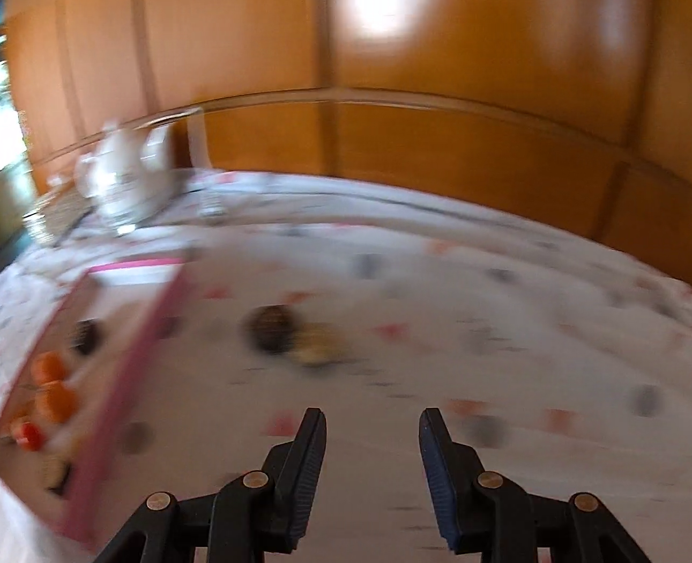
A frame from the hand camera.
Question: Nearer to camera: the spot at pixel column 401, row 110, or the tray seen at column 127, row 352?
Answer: The tray seen at column 127, row 352.

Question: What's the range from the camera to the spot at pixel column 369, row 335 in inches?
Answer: About 11.6 inches.

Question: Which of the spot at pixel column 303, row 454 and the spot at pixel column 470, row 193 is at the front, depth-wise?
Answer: The spot at pixel column 303, row 454.

